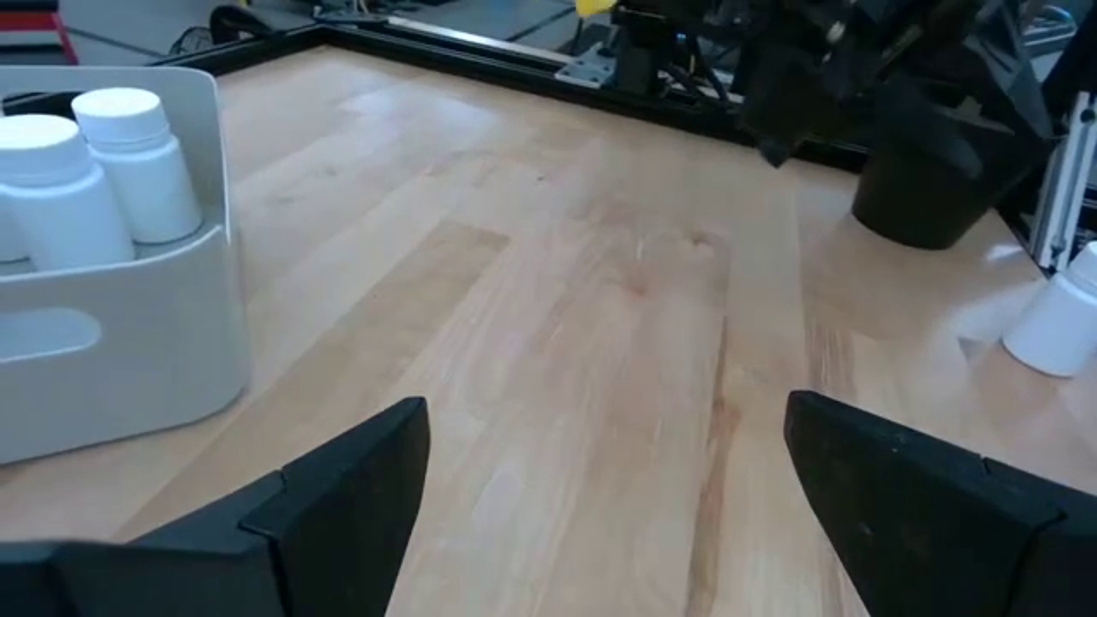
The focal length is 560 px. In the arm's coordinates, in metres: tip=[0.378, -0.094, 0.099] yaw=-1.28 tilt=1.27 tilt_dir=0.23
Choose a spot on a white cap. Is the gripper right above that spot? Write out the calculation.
White cap: pixel (120, 112)
Spot straight below the gripper: below the image
Offset right in the image ≈ -0.214 m
Offset up in the image ≈ 0.194 m
Image right, in the arm's axes = (cos(yaw), sin(yaw)) = (cos(-1.28), sin(-1.28)) = (0.287, -0.958)
Image up, in the arm's axes = (-sin(yaw), cos(yaw)) = (0.958, 0.287)
Move = offset right * image right + offset up * image up = -0.214 * (0.287, -0.958) + 0.194 * (0.958, 0.287) = (0.124, 0.261) m
Goal = tip + move = (0.378, -0.094) + (0.124, 0.261) = (0.502, 0.167) m
Length of the move = sqrt(0.124^2 + 0.261^2) = 0.289 m
Lined up (within 0.02 m)? 0.289 >= 0.02, so no
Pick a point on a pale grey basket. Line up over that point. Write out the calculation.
Pale grey basket: pixel (124, 335)
Spot straight below the gripper: below the image
Offset right in the image ≈ -0.144 m
Offset up in the image ≈ 0.065 m
Image right, in the arm's axes = (cos(yaw), sin(yaw)) = (cos(-1.28), sin(-1.28)) = (0.287, -0.958)
Image up, in the arm's axes = (-sin(yaw), cos(yaw)) = (0.958, 0.287)
Move = offset right * image right + offset up * image up = -0.144 * (0.287, -0.958) + 0.065 * (0.958, 0.287) = (0.021, 0.157) m
Goal = tip + move = (0.378, -0.094) + (0.021, 0.157) = (0.399, 0.063) m
Length of the move = sqrt(0.021^2 + 0.157^2) = 0.158 m
Already lined up (within 0.02 m)? 0.158 >= 0.02, so no
